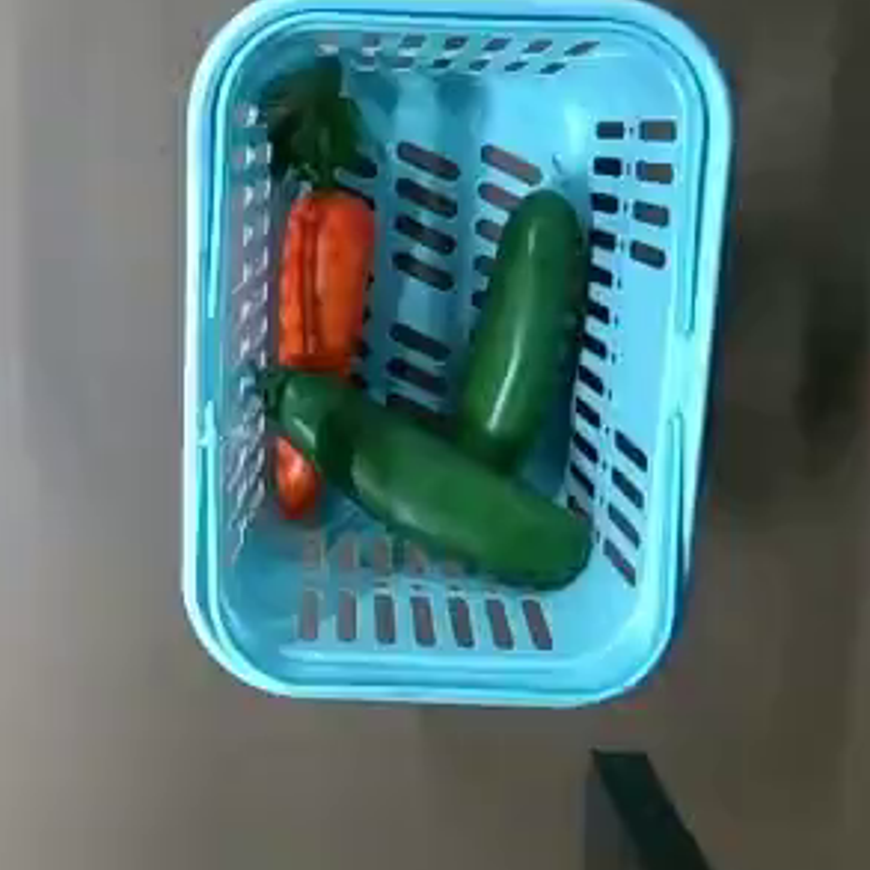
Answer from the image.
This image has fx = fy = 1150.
**Question:** What's your best estimate of how long the green vegetable at column 464, row 509 is, in inches?
**Answer:** 6.5

**Question:** Please compute the straight-line distance between the basket at column 497, row 93 and the green vegetable at column 464, row 509. (in inches)
**Answer:** 8.0

**Question:** I'd like to know the width of the green vegetable at column 464, row 509. (in inches)
**Answer:** 1.9

**Question:** Distance of the green vegetable at column 464, row 509 from the lens, in inches?
**Answer:** 20.6

**Question:** Estimate depth: the basket. (in inches)
**Answer:** 22.0

